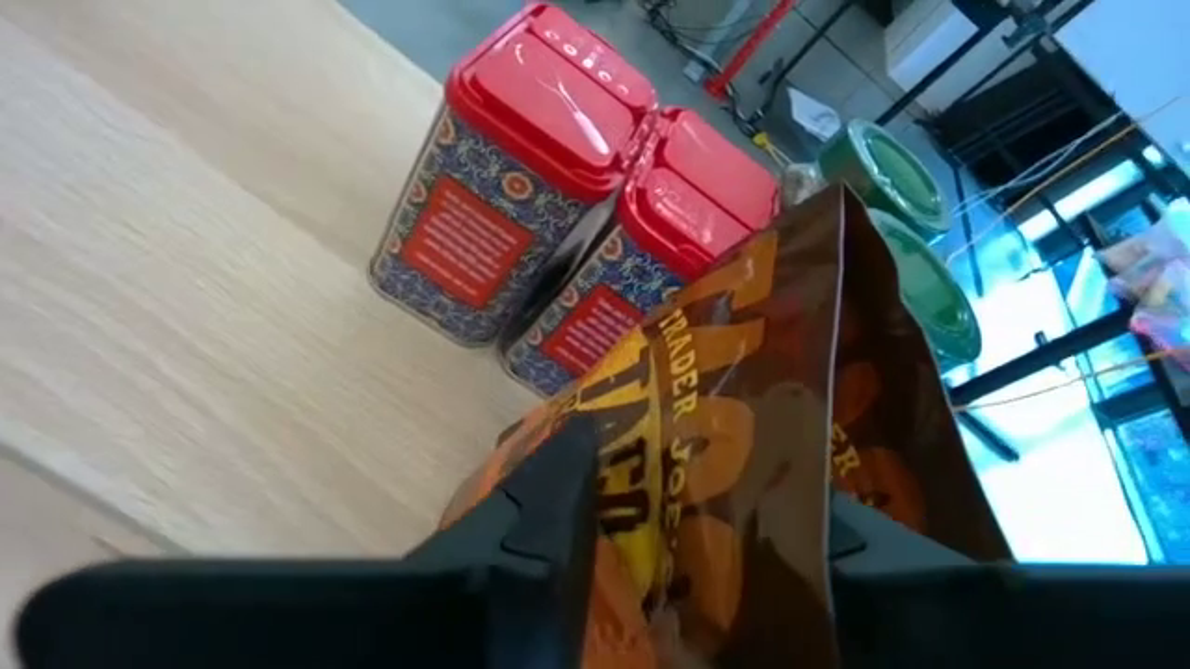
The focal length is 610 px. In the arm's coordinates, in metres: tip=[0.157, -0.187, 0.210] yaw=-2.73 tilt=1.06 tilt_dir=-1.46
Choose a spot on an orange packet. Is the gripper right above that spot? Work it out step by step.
Orange packet: pixel (781, 372)
Where the gripper would land: (652, 434)
Gap right in the picture ≈ -0.005 m, after correcting for the viewing angle (in raw pixels, the point is right of the landing spot)
Gap up in the picture ≈ -0.009 m, after correcting for the viewing angle (in raw pixels, the point is above the landing spot)
Picture right, in the arm's axes = (cos(yaw), sin(yaw)) = (cos(-2.73), sin(-2.73)) = (-0.916, -0.400)
Picture up, in the arm's axes = (-sin(yaw), cos(yaw)) = (0.400, -0.916)
Move = gap right * picture right + gap up * picture up = -0.005 * (-0.916, -0.400) + (-0.009) * (0.400, -0.916) = (0.001, 0.010) m
New position = tip + move = (0.157, -0.187) + (0.001, 0.010) = (0.158, -0.177) m
Distance to move = sqrt(0.001^2 + 0.010^2) = 0.010 m
Lined up (within 0.02 m)? 0.010 < 0.02, so yes
